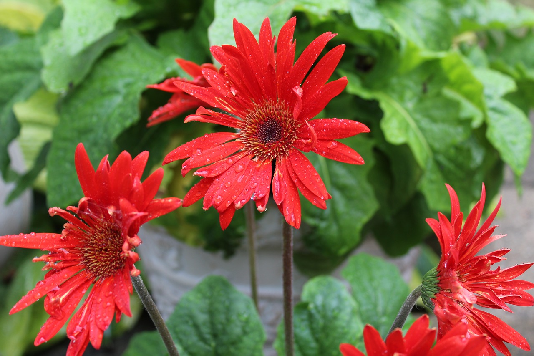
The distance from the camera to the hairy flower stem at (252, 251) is 37 cm.
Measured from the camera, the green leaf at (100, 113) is 40 cm away.
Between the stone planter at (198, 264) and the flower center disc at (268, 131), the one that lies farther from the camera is the stone planter.
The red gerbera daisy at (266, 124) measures 8 cm across.
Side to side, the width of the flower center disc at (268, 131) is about 2 cm.
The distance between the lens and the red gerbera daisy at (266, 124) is 27 cm.
